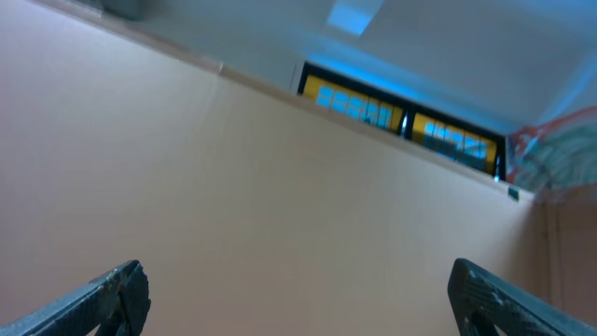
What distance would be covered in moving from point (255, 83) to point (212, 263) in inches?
16.59

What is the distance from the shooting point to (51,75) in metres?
0.585

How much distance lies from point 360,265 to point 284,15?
149.6 cm

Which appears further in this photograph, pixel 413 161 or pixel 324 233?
pixel 413 161

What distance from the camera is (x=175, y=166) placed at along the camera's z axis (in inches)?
24.79

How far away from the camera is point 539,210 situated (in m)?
0.962

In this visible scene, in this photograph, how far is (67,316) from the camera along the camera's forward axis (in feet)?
0.210

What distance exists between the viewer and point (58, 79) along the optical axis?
586 millimetres

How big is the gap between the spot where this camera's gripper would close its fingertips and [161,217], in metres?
0.581

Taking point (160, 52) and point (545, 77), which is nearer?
point (160, 52)

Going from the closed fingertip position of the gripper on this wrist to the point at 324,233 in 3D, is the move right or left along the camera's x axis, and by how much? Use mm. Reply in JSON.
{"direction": "right", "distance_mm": 59}

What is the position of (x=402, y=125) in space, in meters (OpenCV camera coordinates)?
(0.753, -0.314, 2.205)

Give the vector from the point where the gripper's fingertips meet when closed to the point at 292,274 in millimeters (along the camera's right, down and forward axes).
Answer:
(-14, 201, 574)

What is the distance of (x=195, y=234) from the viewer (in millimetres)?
618

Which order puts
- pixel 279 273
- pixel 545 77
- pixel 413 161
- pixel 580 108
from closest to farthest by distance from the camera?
pixel 279 273 → pixel 413 161 → pixel 545 77 → pixel 580 108

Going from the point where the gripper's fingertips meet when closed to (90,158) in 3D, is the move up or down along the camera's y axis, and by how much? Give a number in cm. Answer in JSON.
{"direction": "up", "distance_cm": 5.4}

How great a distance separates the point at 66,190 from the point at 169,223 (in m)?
0.192

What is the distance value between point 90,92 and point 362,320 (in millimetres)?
765

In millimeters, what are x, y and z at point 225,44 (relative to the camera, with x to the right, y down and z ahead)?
(-467, -784, 1903)

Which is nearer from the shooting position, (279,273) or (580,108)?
(279,273)

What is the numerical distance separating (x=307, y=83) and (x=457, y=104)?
1.058 meters

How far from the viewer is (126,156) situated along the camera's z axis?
604 mm

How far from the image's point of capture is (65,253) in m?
0.543

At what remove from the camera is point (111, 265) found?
56.2 centimetres

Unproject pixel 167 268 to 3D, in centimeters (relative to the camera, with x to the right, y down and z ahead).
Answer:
(-25.9, 19.6, 59.2)

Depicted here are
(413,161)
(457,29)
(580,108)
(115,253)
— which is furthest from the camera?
(580,108)

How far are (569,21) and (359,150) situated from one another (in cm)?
153.0
